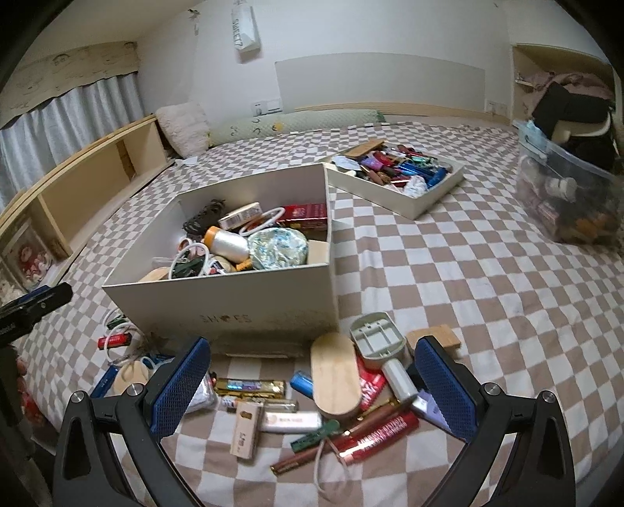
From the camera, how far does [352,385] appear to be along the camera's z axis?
0.192 meters

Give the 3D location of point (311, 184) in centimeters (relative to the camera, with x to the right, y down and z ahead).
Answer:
(-0.6, -14.6, 40.1)

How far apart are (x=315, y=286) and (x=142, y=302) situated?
0.703 feet

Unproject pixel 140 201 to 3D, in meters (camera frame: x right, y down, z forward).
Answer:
(-0.654, -0.253, 0.708)

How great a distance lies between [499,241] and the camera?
0.332m

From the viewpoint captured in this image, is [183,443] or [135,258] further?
[135,258]

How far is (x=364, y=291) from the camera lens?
0.308m

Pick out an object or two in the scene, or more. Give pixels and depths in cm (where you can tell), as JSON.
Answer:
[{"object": "grey tray", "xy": [376, 339], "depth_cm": 23.6}, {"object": "white shoebox", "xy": [218, 300], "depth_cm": 22.5}, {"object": "oval wooden lid", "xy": [335, 376], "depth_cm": 20.3}, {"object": "clear plastic bin", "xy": [569, 195]}, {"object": "small wooden block", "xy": [245, 429], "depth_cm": 17.2}]

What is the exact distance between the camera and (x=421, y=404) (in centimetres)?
18.0

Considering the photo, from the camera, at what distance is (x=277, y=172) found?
15.43 inches

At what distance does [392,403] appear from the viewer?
0.627 feet

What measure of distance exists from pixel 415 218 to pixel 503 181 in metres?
0.376

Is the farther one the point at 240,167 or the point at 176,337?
the point at 240,167

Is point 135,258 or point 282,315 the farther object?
point 135,258

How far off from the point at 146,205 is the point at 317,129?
81.0 centimetres

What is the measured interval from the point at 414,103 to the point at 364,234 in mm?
1091

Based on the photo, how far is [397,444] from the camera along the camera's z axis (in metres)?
0.163
